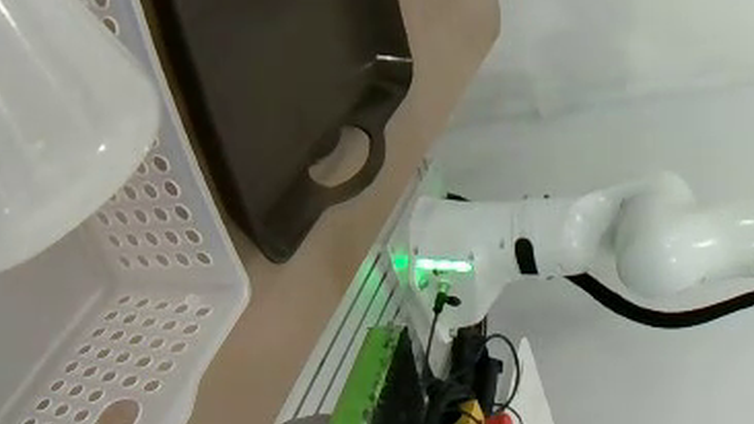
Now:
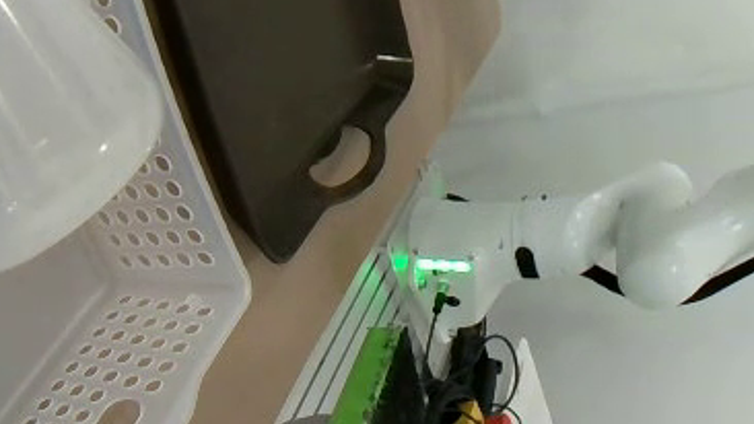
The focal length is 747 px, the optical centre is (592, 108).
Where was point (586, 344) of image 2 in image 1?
[587, 344]
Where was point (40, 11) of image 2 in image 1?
[37, 13]
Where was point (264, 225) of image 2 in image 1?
[263, 225]
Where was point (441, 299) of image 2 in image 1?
[442, 299]
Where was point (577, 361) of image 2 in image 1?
[578, 360]
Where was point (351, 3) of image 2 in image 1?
[350, 3]
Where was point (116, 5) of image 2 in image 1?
[114, 6]
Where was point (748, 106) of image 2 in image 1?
[749, 105]
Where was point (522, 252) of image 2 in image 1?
[522, 251]
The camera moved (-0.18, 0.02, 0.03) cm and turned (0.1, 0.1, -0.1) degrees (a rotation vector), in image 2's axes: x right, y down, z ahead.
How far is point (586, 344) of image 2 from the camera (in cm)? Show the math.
In image 1: (587, 344)
Lens distortion: too large to triangulate
Estimated depth ≈ 213.1 cm
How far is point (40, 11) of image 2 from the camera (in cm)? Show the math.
In image 1: (37, 13)
Lens distortion: too large to triangulate
Estimated depth ≈ 19.4 cm
